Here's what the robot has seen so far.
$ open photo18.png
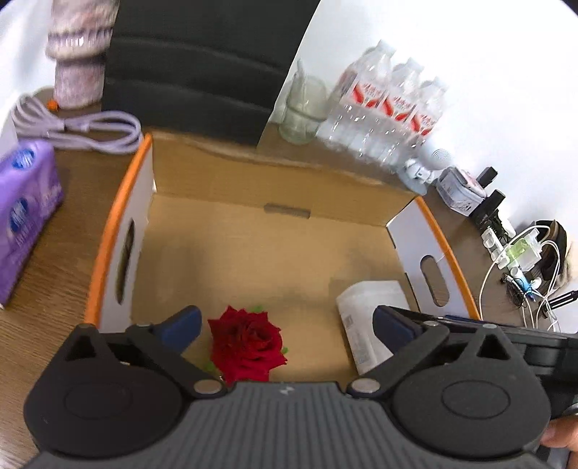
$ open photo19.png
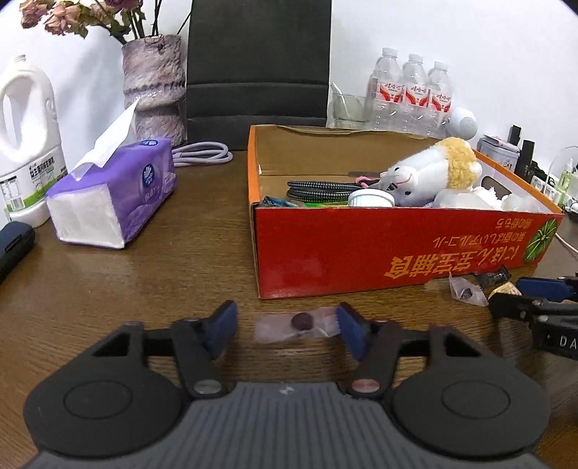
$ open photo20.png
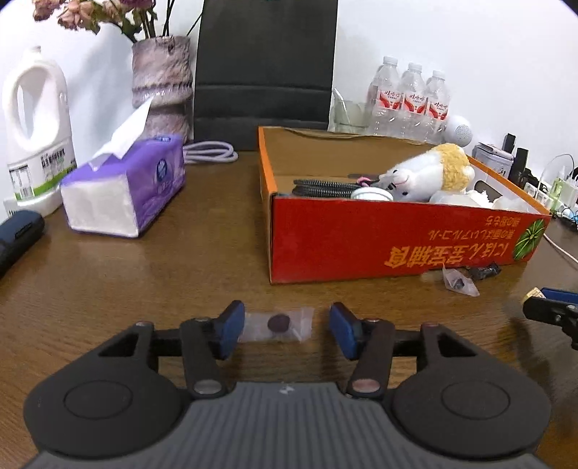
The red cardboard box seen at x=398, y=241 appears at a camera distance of 0.18m.
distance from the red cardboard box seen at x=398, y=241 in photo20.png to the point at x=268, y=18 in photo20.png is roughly 0.46m
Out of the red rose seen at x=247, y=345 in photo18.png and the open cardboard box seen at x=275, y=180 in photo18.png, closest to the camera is the red rose.
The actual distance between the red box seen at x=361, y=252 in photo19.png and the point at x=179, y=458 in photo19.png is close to 0.15m.
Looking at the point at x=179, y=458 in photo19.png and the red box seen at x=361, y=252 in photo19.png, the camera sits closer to the point at x=179, y=458 in photo19.png.
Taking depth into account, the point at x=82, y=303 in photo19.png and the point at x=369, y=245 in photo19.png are 0.22m apart.
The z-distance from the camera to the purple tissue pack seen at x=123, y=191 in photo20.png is 0.20m.
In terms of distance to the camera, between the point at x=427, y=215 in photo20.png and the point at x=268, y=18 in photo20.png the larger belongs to the point at x=268, y=18 in photo20.png.
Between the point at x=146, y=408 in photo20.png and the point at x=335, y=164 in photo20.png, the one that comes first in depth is the point at x=146, y=408 in photo20.png.
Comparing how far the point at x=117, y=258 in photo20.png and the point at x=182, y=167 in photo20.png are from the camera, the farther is the point at x=182, y=167 in photo20.png.
